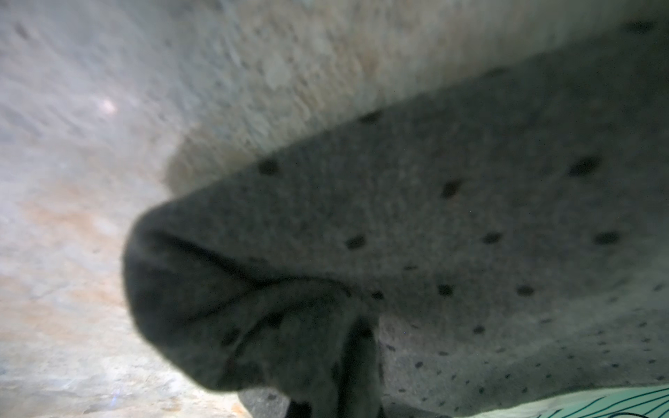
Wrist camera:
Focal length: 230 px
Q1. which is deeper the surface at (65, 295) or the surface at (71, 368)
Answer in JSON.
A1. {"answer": "surface at (71, 368)"}

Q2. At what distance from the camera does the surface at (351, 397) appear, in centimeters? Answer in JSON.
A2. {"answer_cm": 6.4}

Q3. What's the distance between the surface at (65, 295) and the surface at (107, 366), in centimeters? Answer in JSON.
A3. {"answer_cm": 5.4}

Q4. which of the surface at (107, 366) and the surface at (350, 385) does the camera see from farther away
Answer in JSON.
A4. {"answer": "surface at (107, 366)"}

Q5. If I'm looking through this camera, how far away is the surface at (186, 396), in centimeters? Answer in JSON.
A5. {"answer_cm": 13.9}

